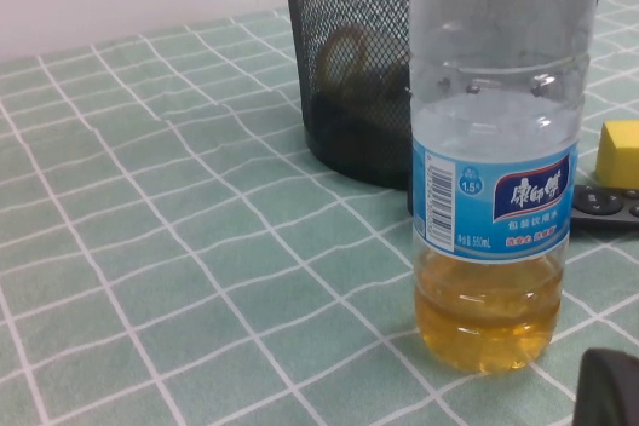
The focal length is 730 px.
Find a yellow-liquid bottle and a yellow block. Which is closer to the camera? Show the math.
Yellow-liquid bottle: pixel (494, 130), depth ≈ 25.2 cm
Yellow block: pixel (637, 154), depth ≈ 41.3 cm
Depths: 25.2 < 41.3
Closer to the camera: yellow-liquid bottle
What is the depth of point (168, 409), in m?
0.31
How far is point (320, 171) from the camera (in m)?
0.47
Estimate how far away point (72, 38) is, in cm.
69.8
